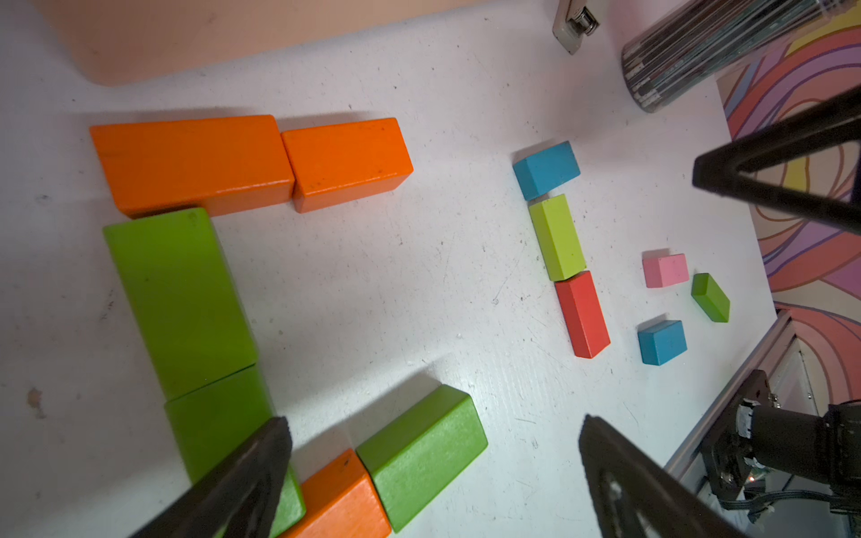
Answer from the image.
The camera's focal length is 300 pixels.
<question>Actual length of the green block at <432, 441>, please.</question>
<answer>About 5.8 centimeters</answer>
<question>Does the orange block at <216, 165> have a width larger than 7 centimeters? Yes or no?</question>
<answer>No</answer>
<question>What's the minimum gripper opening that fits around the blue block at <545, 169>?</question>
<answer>About 2.8 centimeters</answer>
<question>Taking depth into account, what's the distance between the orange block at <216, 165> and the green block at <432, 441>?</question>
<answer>About 14.6 centimeters</answer>
